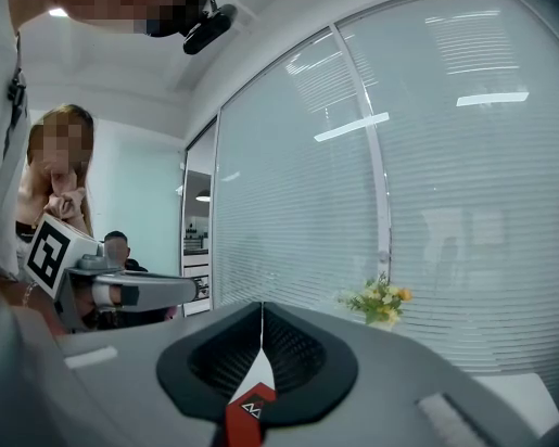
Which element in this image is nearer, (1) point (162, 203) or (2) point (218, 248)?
(2) point (218, 248)

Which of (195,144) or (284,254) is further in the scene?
(195,144)

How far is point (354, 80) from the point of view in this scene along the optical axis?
0.534 m

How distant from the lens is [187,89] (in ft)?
6.334

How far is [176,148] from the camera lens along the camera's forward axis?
6.044 ft

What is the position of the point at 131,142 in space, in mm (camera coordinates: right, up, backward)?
(-1773, 999, -1412)

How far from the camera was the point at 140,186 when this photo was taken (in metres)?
1.508

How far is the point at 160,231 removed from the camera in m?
1.655

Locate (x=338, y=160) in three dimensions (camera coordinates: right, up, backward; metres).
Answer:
(0.228, 0.243, -0.597)

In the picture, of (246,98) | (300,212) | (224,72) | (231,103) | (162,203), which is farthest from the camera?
(162,203)

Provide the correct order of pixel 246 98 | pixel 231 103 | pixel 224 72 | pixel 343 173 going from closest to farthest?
pixel 343 173
pixel 246 98
pixel 231 103
pixel 224 72

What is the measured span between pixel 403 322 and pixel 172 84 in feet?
11.004

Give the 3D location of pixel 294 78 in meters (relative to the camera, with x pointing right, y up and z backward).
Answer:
(0.103, 0.807, -0.741)

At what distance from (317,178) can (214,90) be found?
66.45 inches

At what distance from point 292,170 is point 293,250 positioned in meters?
0.358

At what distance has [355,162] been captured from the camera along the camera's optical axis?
1.816 ft

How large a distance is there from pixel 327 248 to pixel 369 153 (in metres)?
0.377

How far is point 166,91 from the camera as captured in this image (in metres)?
1.707

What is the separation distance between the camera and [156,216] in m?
1.639

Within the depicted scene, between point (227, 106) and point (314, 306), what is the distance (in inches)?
61.81

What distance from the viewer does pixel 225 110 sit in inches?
47.86

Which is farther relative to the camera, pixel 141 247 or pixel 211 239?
pixel 141 247

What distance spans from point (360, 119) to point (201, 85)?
2.422 m
